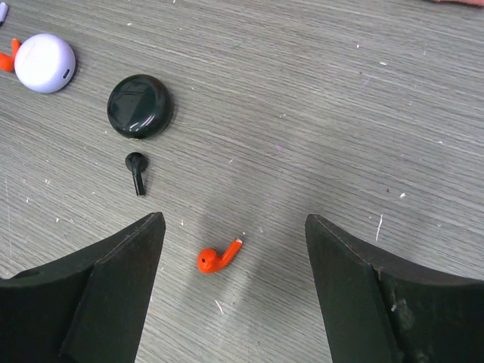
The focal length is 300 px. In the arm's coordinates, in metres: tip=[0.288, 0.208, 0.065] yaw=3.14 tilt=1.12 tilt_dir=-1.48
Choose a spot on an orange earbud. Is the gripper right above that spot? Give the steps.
Orange earbud: pixel (209, 262)
Where the gripper would land: (249, 229)
Gap right in the image ~ -0.025 m
Gap up in the image ~ -0.021 m
Image right, in the arm's axes = (cos(yaw), sin(yaw)) = (cos(3.14), sin(3.14)) = (-1.000, 0.002)
Image up, in the arm's axes = (-sin(yaw), cos(yaw)) = (-0.002, -1.000)
Move = gap right * image right + gap up * image up = -0.025 * (-1.000, 0.002) + (-0.021) * (-0.002, -1.000) = (0.025, 0.021) m
New position = tip + move = (0.288, 0.208) + (0.025, 0.021) = (0.313, 0.229) m
Length of the move = sqrt(0.025**2 + 0.021**2) = 0.033 m
Lined up (within 0.02 m)? 0.033 >= 0.02, so no
